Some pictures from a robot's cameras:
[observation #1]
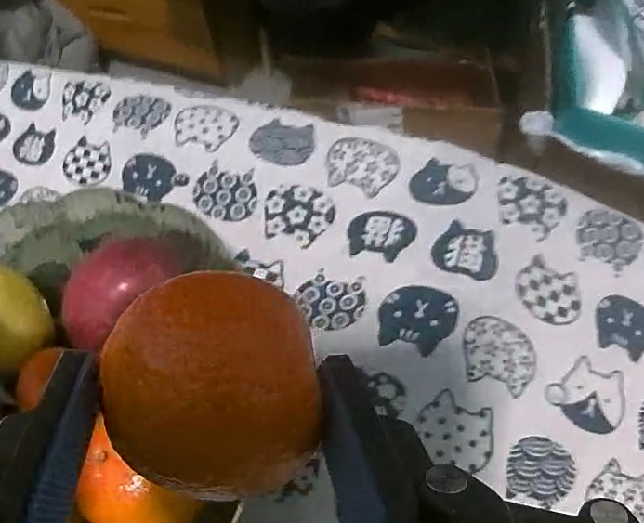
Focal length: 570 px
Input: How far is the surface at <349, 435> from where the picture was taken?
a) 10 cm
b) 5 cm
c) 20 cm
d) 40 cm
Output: a
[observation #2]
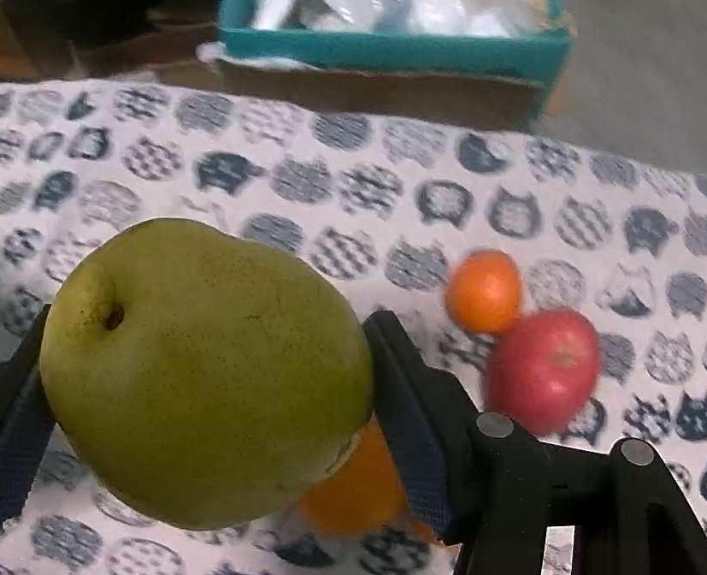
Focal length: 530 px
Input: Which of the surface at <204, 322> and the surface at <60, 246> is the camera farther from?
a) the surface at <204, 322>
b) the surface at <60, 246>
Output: b
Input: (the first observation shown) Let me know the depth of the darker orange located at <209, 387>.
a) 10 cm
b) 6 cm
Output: a
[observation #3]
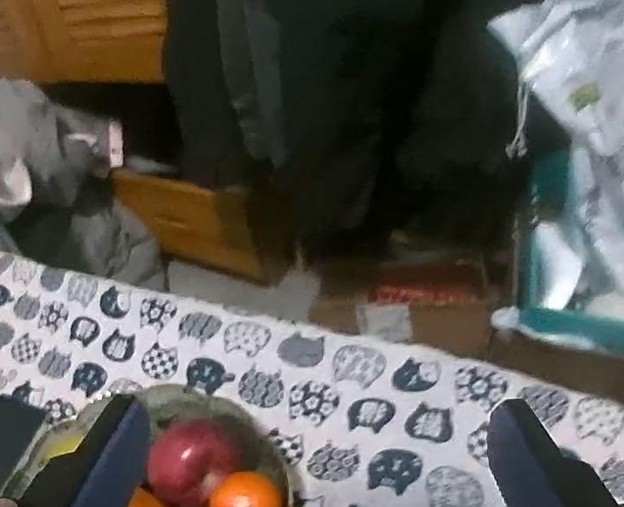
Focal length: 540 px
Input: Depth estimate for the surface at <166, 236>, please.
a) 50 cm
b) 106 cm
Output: b
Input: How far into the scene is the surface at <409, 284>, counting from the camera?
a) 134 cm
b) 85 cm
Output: b
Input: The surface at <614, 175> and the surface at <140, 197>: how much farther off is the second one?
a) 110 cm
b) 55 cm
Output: b
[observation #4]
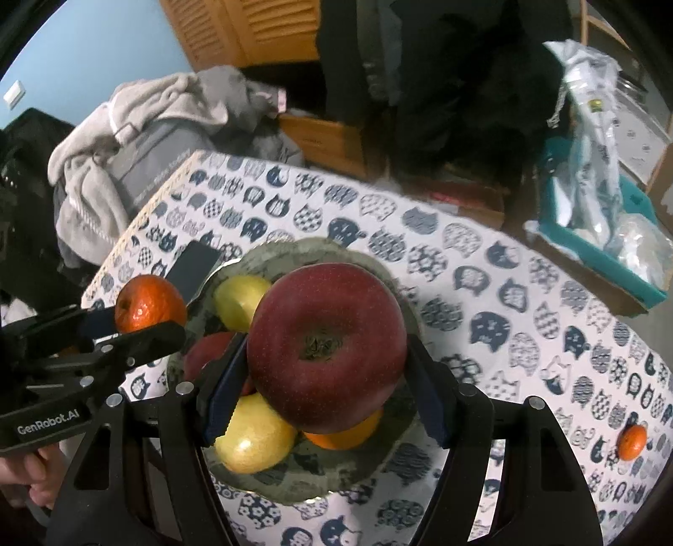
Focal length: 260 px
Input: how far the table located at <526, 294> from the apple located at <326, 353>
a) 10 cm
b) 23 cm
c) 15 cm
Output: b
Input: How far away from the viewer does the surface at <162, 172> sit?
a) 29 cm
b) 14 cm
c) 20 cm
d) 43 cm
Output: d
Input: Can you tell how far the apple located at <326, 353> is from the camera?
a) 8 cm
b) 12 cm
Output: a
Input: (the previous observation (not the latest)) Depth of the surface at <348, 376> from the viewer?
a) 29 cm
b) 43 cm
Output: b
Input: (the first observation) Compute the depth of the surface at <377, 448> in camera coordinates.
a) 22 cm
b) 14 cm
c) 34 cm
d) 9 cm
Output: d
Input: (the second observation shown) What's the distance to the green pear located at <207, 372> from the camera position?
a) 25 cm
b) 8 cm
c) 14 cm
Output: b
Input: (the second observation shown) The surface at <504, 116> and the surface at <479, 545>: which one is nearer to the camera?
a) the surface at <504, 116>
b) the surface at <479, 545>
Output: b
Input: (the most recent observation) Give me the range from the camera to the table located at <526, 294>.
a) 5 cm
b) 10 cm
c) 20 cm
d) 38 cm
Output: c
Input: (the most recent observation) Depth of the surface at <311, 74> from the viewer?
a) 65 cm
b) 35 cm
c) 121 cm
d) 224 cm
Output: a
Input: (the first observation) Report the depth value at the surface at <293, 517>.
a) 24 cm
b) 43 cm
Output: a
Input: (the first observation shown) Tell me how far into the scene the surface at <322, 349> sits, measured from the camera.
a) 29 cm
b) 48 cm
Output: a
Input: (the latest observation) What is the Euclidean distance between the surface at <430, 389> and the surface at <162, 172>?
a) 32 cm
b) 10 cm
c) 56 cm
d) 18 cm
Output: c
